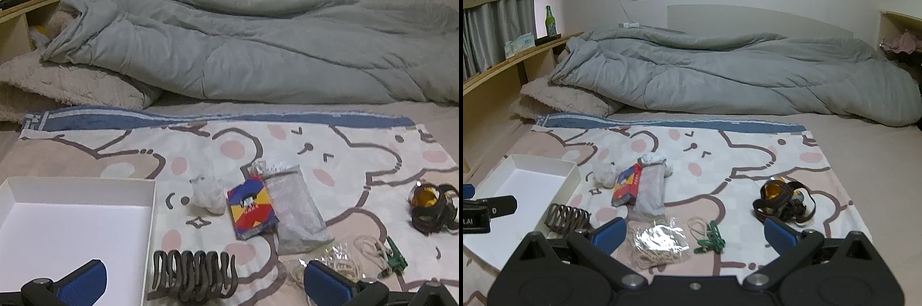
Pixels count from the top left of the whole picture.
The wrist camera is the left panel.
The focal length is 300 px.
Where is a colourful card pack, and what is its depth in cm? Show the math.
Pixel: (252, 207)
Endpoints: (230, 214), (271, 200)
Size in pixels = sqrt((271 - 230)**2 + (214 - 200)**2) = 43 px
Real size ~ 6.3 cm
Distance = focal length * real size / size in pixels = 300 * 6.3 / 43 = 44.0 cm
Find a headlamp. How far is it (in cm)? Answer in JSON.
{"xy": [437, 207], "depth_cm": 37.4}
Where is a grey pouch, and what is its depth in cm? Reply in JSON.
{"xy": [295, 209], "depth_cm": 41.5}
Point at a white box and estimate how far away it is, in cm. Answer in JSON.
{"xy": [5, 244], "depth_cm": 39.0}
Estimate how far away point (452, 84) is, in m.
0.69
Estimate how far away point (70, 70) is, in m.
0.62
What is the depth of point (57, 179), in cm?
44.3
